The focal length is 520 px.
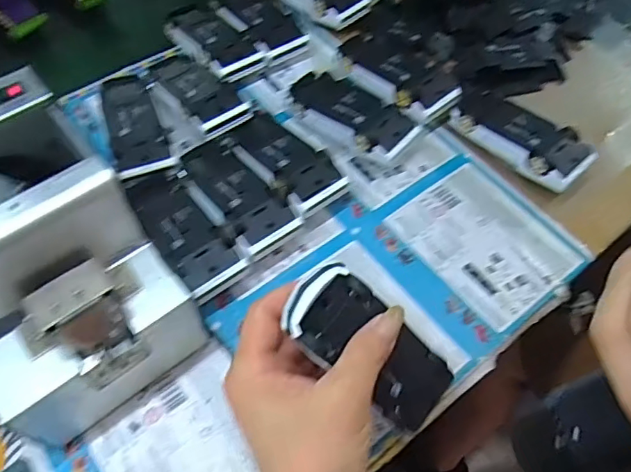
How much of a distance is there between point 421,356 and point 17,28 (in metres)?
0.521

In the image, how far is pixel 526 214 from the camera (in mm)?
465

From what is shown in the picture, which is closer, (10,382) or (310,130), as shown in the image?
(10,382)

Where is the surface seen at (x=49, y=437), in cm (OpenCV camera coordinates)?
(-17.6, 13.4, 34.6)

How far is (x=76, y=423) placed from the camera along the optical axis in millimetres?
357

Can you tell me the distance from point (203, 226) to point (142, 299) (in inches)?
3.68

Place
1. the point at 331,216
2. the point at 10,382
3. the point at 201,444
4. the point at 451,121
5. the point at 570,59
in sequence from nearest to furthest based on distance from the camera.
the point at 10,382 < the point at 201,444 < the point at 331,216 < the point at 451,121 < the point at 570,59

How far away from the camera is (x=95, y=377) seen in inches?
12.45

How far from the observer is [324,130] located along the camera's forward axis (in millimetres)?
487

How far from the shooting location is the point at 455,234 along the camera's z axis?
448 mm

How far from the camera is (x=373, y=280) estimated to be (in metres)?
0.430

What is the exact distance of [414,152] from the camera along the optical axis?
0.500m

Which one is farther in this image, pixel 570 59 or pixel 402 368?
pixel 570 59

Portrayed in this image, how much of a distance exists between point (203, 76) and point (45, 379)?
1.020 ft

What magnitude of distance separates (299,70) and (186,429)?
0.372m

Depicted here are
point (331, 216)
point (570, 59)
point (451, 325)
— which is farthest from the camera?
point (570, 59)

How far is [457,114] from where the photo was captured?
1.645 feet

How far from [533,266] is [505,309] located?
53 mm

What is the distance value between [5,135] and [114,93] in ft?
0.600

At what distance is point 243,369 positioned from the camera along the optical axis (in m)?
0.287

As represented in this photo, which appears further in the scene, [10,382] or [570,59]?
[570,59]

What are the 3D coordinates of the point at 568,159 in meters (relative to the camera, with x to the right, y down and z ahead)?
(0.219, -0.066, 0.453)

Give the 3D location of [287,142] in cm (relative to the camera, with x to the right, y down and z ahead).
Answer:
(-2.5, -8.2, 46.1)
